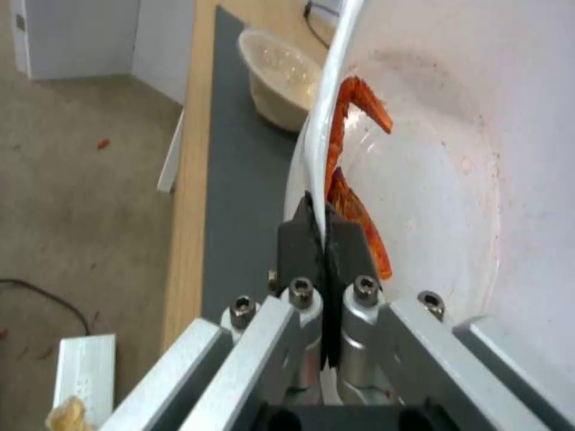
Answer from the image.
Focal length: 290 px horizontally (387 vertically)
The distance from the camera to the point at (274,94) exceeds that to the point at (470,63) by 280 millimetres.
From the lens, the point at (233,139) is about 483 millimetres away.
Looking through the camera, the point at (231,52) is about 607 millimetres away.
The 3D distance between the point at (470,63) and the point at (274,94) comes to 322 millimetres.
